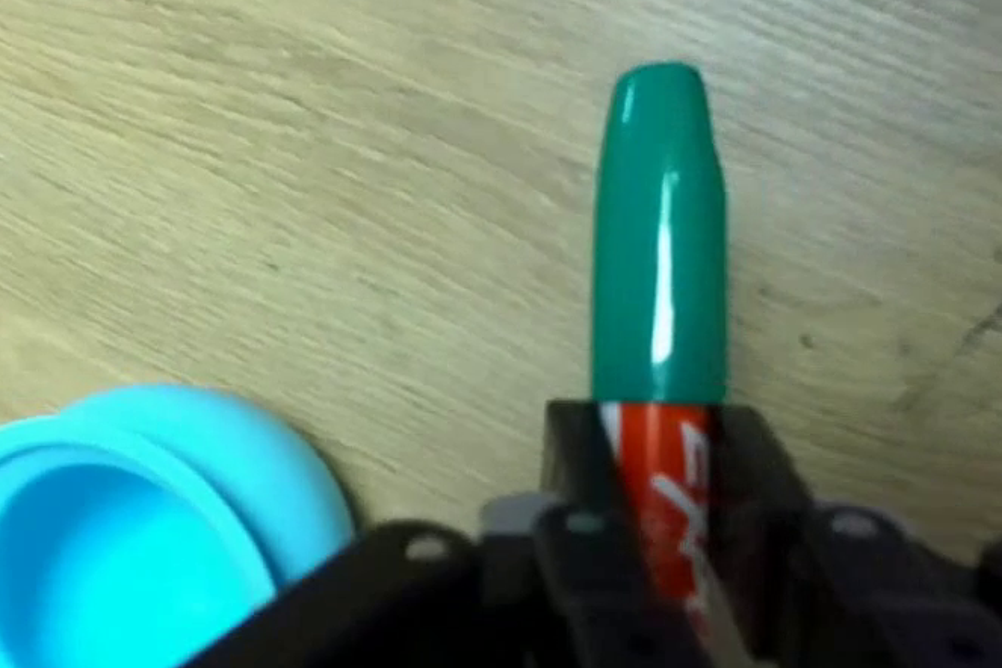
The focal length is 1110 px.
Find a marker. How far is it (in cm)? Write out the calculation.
Location: (661, 182)
Endpoints: (591, 348), (726, 348)
Apparent span = 726 - 591 = 135 px
Actual span: about 2.0 cm
Distance = focal length * actual span / apparent span = 1110 * 2.0 / 135 = 16.4 cm
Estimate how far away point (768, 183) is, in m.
0.25
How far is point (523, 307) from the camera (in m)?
0.28
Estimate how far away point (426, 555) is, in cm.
11.8
